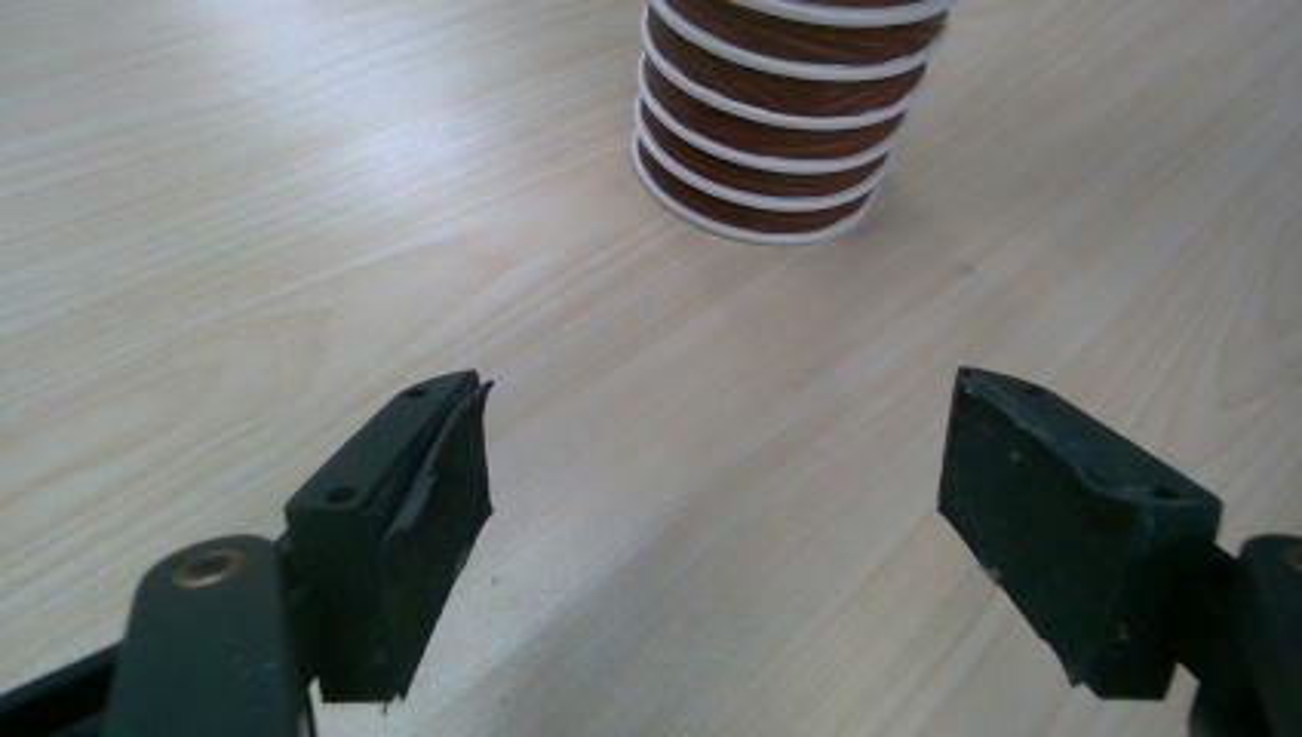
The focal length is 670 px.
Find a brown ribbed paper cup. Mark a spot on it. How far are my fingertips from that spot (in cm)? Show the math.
Where the fingertips would meet: at (708, 413), depth ≈ 11.4 cm
Brown ribbed paper cup: at (778, 84), depth ≈ 17.3 cm
Forward = object depth - fingertip depth = 17.3 - 11.4 = 5.9 cm
Right of the fingertips ≈ 2.4 cm
Down from the fingertips ≈ -8.2 cm
Straight-line distance = √(forward² + right² + down²) = √(5.9² + 2.4² + (-8.2)²) = 10.4 cm
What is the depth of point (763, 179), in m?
0.197
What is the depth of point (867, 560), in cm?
15.6
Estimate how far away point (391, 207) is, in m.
0.212
